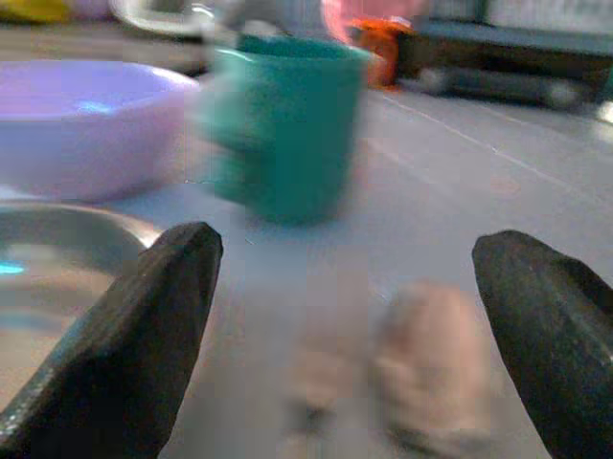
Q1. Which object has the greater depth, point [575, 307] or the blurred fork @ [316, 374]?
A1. Between point [575, 307] and the blurred fork @ [316, 374], the one lying at greater depth is the blurred fork @ [316, 374].

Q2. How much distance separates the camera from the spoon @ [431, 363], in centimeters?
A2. The range from the camera to the spoon @ [431, 363] is 13.1 cm.

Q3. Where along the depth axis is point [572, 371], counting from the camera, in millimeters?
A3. Point [572, 371] has a depth from the camera of 63 mm.

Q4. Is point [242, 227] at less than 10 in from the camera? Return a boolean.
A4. true

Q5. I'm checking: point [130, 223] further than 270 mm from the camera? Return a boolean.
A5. false

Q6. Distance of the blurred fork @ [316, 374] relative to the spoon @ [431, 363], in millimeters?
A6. The segment joining the spoon @ [431, 363] and the blurred fork @ [316, 374] has a length of 40 mm.

